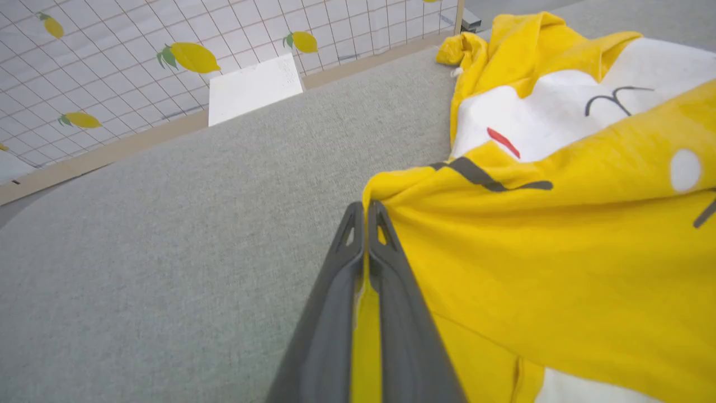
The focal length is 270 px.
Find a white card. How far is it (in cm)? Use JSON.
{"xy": [254, 87], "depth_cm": 62.6}
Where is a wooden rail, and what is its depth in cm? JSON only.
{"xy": [140, 139], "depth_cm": 73.3}
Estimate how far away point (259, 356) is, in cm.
13.5
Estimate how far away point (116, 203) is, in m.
0.22
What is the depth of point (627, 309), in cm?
10.8
